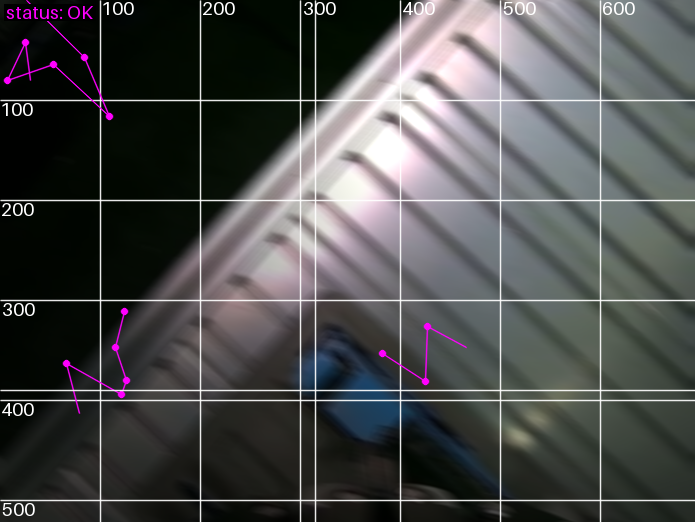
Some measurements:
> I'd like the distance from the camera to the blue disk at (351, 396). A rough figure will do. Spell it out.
Nineteen centimetres
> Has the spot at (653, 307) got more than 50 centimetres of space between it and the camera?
No
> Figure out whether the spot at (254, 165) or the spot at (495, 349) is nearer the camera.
The spot at (495, 349)
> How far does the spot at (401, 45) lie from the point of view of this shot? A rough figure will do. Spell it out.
Thirty-six centimetres
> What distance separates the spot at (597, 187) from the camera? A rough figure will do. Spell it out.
Thirty-six centimetres
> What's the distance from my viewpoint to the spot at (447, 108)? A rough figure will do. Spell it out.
Thirty-six centimetres
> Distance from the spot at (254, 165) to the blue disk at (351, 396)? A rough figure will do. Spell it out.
One hundred two centimetres
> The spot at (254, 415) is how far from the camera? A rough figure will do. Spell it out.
Thirty-three centimetres
